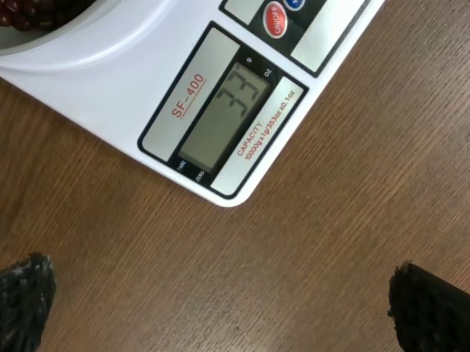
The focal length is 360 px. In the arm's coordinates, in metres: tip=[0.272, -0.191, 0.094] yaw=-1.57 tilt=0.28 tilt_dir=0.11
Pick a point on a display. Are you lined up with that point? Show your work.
Display: pixel (244, 88)
Where the gripper would land: (232, 189)
Error right in the picture: about 0.005 m
Error up in the picture: about 0.050 m
Picture right, in the arm's axes = (cos(yaw), sin(yaw)) = (cos(-1.57), sin(-1.57)) = (0.001, -1.000)
Picture up, in the arm's axes = (-sin(yaw), cos(yaw)) = (1.000, 0.001)
Move = error right * picture right + error up * picture up = 0.005 * (0.001, -1.000) + 0.050 * (1.000, 0.001) = (0.050, -0.005) m
Target = tip + move = (0.272, -0.191) + (0.050, -0.005) = (0.322, -0.196) m
Length of the move = sqrt(0.050^2 + (-0.005)^2) = 0.050 m
Lined up (within 0.02 m)? 0.050 >= 0.02, so no
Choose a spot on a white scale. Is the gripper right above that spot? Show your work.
White scale: pixel (195, 70)
Where the gripper would land: (232, 189)
Error right in the picture: about -0.018 m
Error up in the picture: about 0.058 m
Picture right, in the arm's axes = (cos(yaw), sin(yaw)) = (cos(-1.57), sin(-1.57)) = (0.001, -1.000)
Picture up, in the arm's axes = (-sin(yaw), cos(yaw)) = (1.000, 0.001)
Move = error right * picture right + error up * picture up = -0.018 * (0.001, -1.000) + 0.058 * (1.000, 0.001) = (0.058, 0.018) m
Target = tip + move = (0.272, -0.191) + (0.058, 0.018) = (0.330, -0.173) m
Length of the move = sqrt(0.058^2 + 0.018^2) = 0.061 m
Lined up (within 0.02 m)? 0.061 >= 0.02, so no
